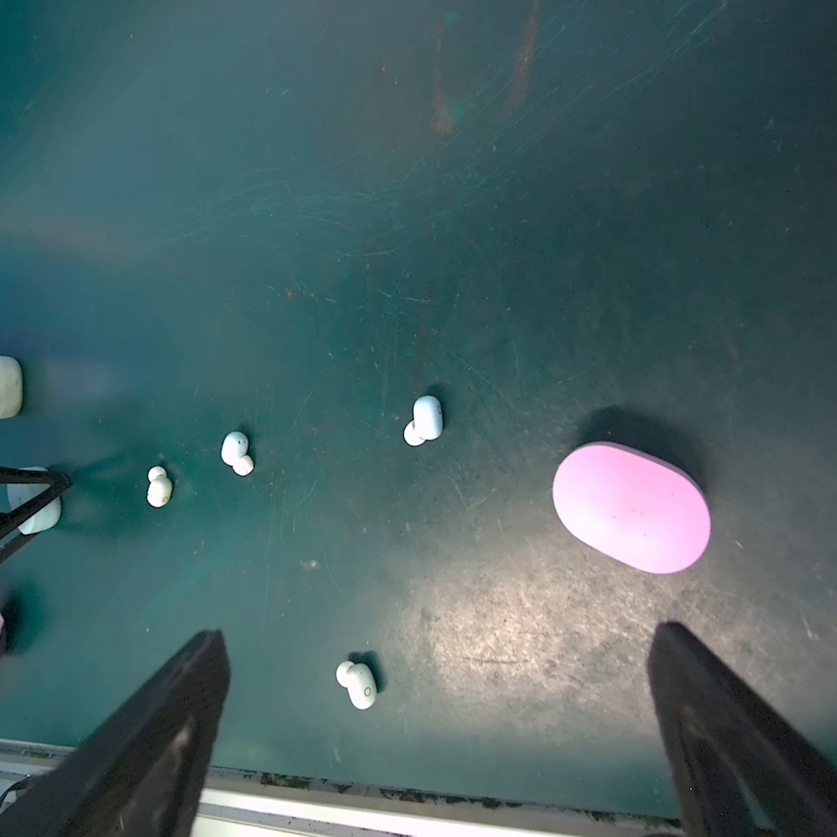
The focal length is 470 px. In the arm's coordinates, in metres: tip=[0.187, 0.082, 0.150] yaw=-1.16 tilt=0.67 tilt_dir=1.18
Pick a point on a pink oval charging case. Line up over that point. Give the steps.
Pink oval charging case: pixel (630, 507)
Where the gripper would land: (566, 523)
Error right in the image ≈ 0.025 m
Error up in the image ≈ 0.010 m
Image right, in the arm's axes = (cos(yaw), sin(yaw)) = (cos(-1.16), sin(-1.16)) = (0.399, -0.917)
Image up, in the arm's axes = (-sin(yaw), cos(yaw)) = (0.917, 0.399)
Move = error right × image right + error up × image up = 0.025 × (0.399, -0.917) + 0.010 × (0.917, 0.399) = (0.019, -0.019) m
New position = tip + move = (0.187, 0.082) + (0.019, -0.019) = (0.206, 0.063) m
Distance to move = √(0.019² + (-0.019)²) = 0.027 m
Lined up already (within 0.02 m)? 0.027 ≥ 0.02, so no
